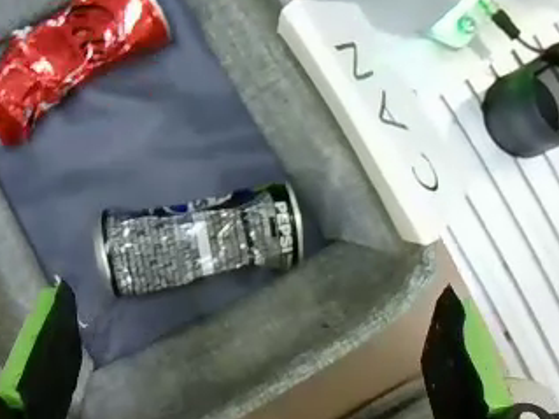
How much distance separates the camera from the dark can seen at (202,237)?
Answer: 34.2 centimetres
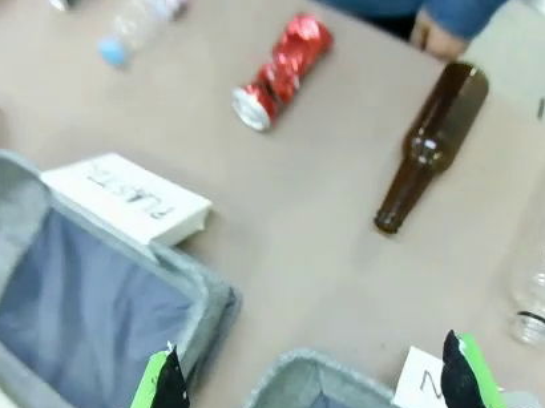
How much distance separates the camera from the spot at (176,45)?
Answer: 55.9 centimetres
